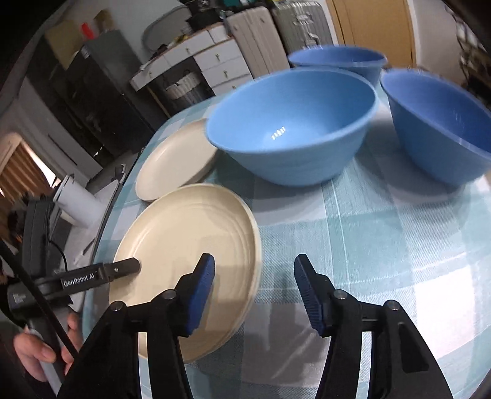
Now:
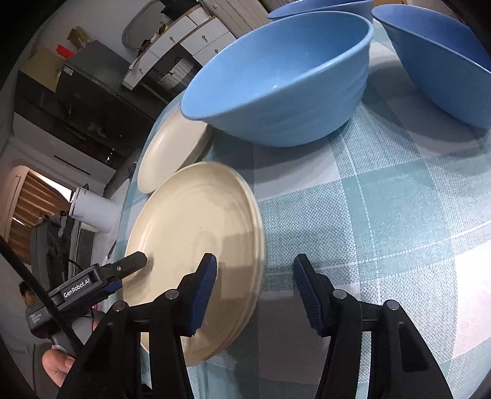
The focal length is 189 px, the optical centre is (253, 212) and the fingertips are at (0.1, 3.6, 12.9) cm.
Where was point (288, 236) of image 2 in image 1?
[278, 259]
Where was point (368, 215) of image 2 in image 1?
[345, 248]
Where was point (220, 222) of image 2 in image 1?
[217, 241]
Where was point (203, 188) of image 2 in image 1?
[204, 207]
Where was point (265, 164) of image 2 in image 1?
[264, 196]
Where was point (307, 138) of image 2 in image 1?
[304, 182]
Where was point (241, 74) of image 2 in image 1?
[257, 117]
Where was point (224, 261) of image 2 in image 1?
[219, 274]
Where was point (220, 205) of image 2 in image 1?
[219, 225]
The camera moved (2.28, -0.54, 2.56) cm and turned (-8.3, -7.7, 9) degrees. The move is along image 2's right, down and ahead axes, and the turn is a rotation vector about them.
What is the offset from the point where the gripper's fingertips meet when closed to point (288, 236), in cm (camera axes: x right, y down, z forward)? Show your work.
In image 1: (278, 259)
Lens distortion: small
Without the rotation = (278, 259) rotated by (8.3, 7.7, -9) degrees = (309, 225)
Shift in x = 309 − 288 = 21 px
Pixels from centre = 309 − 253 = 56 px
Depth = (focal length × move right − pixels from centre × move ahead) ÷ shift = (189 × 2.28 − 56 × 2.56) ÷ 21 = (430.92 − 143.36) ÷ 21 = 287.56 ÷ 21 = 13.7 cm
Right of the camera = (x − centre x) × depth ÷ focal length = (288 − 253) × 13.7 ÷ 189 = 2.5 cm
Down from the camera = (y − centre y) × depth ÷ focal length = (236 − 212) × 13.7 ÷ 189 = 1.7 cm
From the fingertips = (right, down, depth) − fingertips = (2.5, 1.7, 13.7) − (0.1, 3.6, 12.9) = (2.4, -1.9, 0.8) cm
Between the fingers? maybe
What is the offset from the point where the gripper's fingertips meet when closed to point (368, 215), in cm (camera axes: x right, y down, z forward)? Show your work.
In image 1: (345, 248)
Lens distortion: too large to triangulate
Depth by eye ≈ 11.3 cm
Right of the camera ≈ 7.9 cm
Down from the camera ≈ 0.2 cm
From the fingertips = (right, down, depth) − fingertips = (7.9, 0.2, 11.3) − (0.1, 3.6, 12.9) = (7.8, -3.4, -1.6) cm
Between the fingers? no
